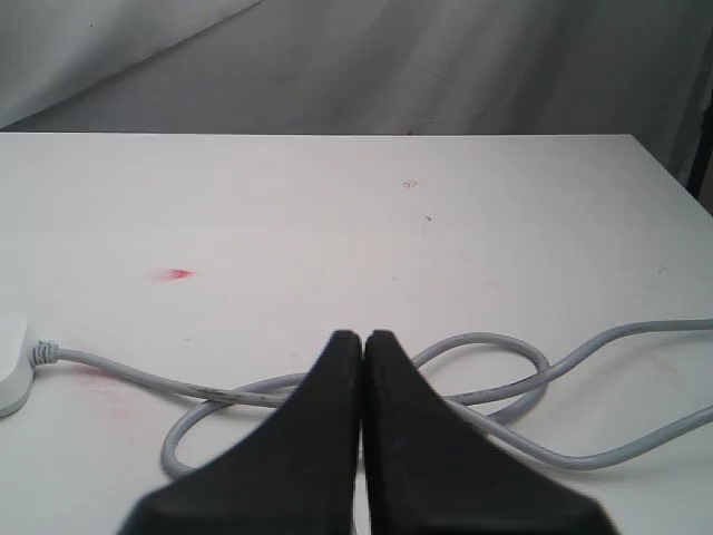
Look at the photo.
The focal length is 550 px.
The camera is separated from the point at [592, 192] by 0.555 m.
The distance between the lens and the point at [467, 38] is 0.891 m.
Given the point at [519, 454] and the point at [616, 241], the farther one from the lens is the point at [616, 241].
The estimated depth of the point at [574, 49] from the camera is 0.905 m.
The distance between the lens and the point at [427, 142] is 0.659 m.
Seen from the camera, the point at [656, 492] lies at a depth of 0.290 m.
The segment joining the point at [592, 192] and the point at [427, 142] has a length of 0.197 m.
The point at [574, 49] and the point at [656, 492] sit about 0.784 m from each other.
